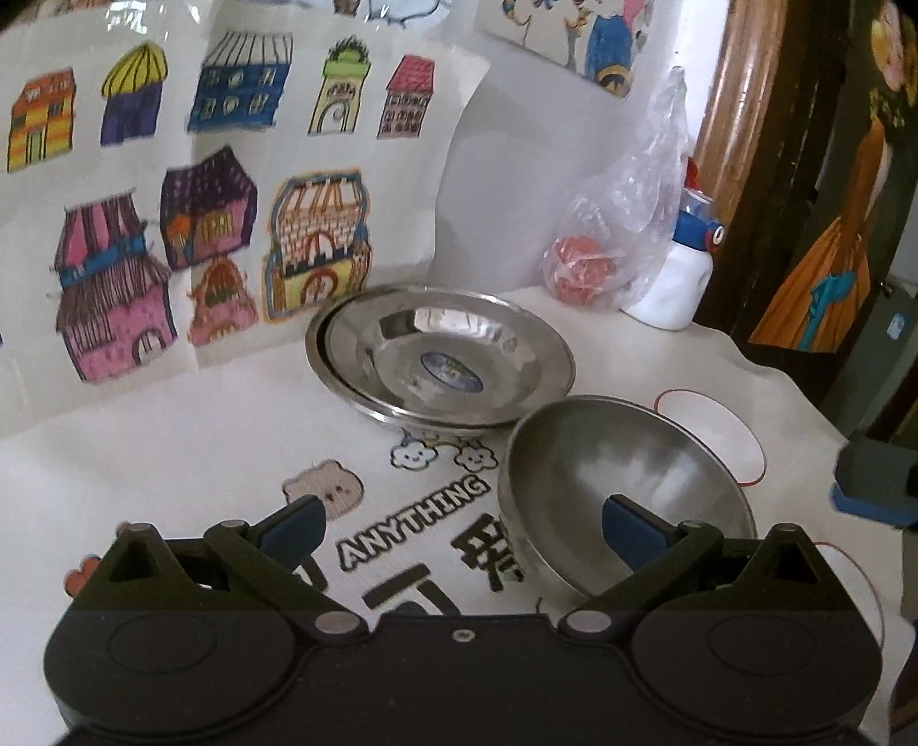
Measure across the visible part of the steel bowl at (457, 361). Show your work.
Actual size ≈ 15.3 cm
Edges: (323, 348), (574, 373)
Size in the image = √((574 - 323)² + (373 - 348)²) = 252 px
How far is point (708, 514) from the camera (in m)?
0.176
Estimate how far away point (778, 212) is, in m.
0.532
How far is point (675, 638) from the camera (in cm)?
5.1
